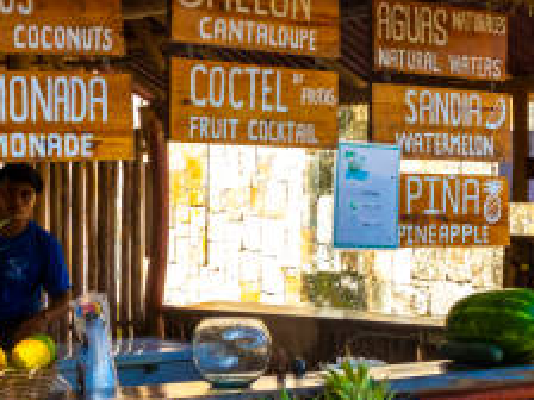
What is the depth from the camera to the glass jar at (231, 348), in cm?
431.6
